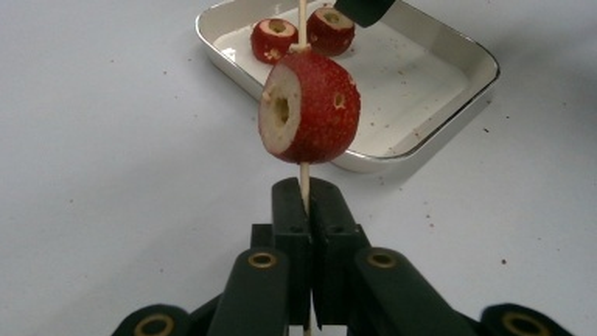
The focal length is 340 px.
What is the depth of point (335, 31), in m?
0.203
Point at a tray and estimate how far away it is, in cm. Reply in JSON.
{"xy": [423, 72], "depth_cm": 22.3}
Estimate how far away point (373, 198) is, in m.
0.162
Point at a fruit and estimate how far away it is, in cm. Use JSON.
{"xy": [310, 108], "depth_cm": 7.5}
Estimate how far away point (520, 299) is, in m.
0.140
